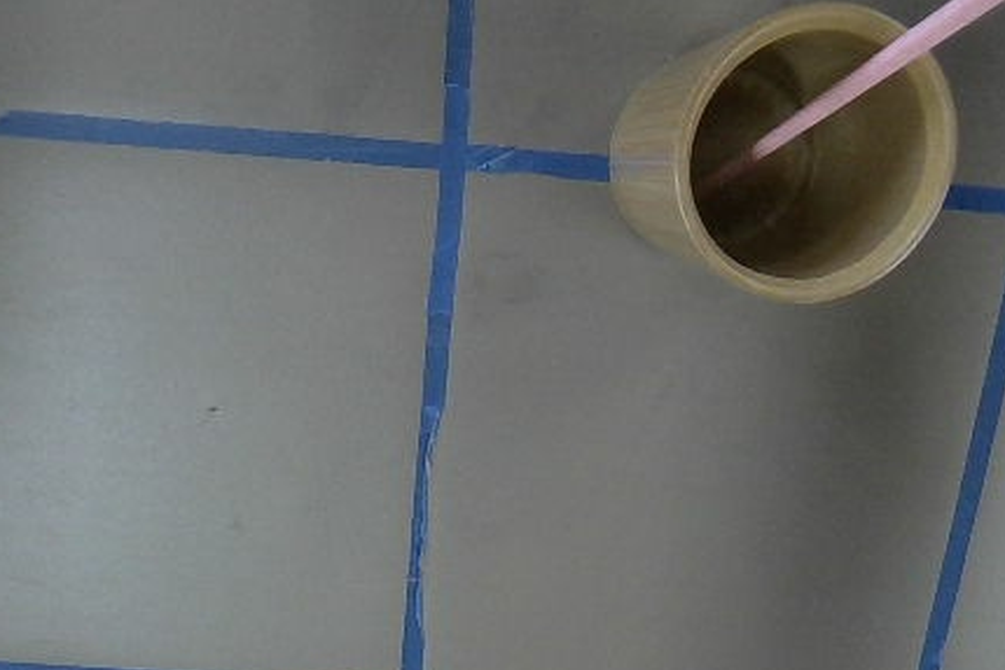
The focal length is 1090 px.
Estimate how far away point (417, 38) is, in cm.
41.8
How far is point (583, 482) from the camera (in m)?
0.472
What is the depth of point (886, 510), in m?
0.478
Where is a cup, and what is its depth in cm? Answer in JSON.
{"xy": [828, 213], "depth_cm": 38.6}
